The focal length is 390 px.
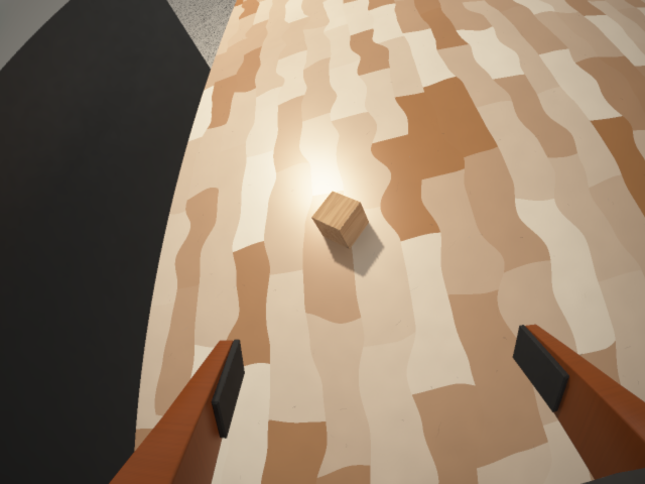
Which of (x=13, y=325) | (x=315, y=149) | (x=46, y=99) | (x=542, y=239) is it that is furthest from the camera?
(x=46, y=99)

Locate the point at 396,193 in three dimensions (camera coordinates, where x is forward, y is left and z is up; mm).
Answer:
(325, -63, 41)

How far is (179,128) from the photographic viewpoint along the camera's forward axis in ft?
3.37

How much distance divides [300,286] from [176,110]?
0.92 meters

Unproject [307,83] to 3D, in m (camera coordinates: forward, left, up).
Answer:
(0.460, 0.018, 0.197)

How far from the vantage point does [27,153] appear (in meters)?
0.52

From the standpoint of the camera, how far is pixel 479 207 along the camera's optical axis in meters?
0.29

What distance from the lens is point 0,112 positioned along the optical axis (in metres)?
0.47

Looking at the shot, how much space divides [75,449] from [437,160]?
0.66 metres

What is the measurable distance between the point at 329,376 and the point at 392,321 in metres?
0.06

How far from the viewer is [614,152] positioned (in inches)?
10.59

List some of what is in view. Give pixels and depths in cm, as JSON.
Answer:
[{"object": "block", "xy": [341, 219], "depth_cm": 29.3}]

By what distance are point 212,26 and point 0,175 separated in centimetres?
240.8

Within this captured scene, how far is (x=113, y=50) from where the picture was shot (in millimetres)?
771

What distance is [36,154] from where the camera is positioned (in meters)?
0.54

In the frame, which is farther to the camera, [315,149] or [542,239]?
[315,149]

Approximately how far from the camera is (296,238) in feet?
1.10
